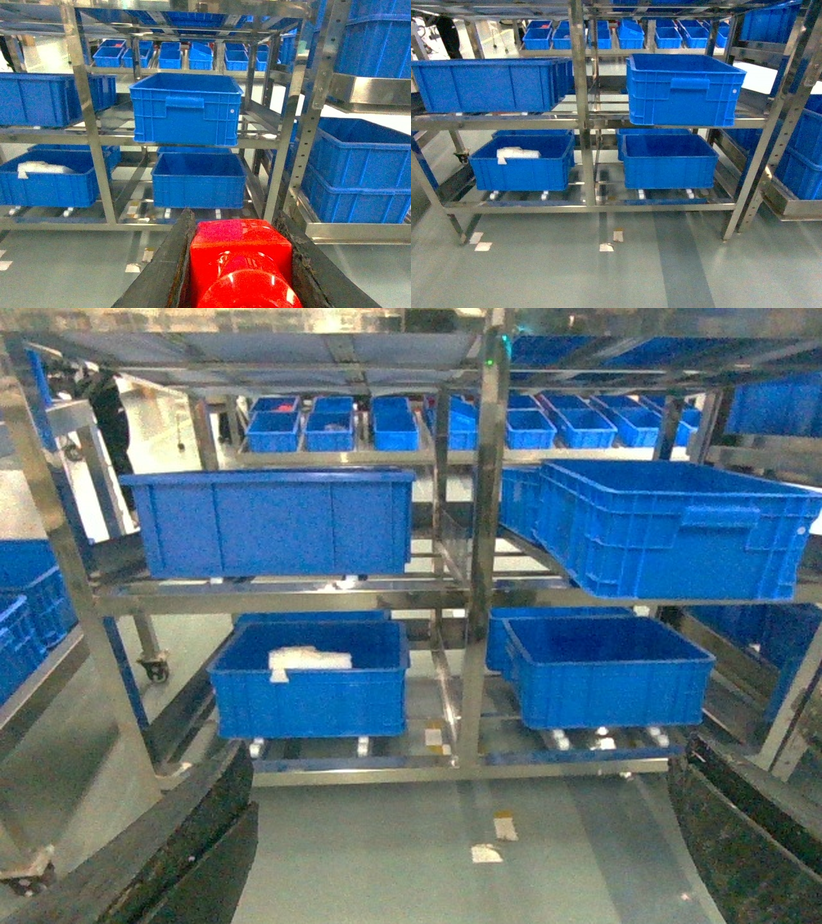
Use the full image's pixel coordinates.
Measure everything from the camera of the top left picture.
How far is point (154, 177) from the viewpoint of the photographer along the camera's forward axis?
112.2 cm

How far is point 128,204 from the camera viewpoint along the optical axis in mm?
1306

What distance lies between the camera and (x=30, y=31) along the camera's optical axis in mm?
1144

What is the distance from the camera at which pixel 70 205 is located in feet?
3.812

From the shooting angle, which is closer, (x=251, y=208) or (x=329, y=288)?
(x=329, y=288)

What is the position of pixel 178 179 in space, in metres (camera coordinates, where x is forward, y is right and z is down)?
(1.124, -0.129, 0.081)

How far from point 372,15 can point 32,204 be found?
142.2 cm

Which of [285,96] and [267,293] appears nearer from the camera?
[267,293]

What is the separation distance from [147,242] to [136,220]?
11.23 inches

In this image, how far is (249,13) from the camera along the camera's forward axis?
0.684 meters

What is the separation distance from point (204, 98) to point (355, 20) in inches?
18.30

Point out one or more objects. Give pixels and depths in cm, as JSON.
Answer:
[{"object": "red block", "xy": [239, 259], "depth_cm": 7.3}]

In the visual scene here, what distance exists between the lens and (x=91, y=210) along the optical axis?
50.38 inches

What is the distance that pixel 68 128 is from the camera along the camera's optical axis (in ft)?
2.995

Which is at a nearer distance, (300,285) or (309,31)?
(300,285)

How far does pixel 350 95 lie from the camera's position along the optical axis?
2.378ft

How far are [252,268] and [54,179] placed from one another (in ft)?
4.037

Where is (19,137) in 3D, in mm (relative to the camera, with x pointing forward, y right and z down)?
(864, -629, -80)
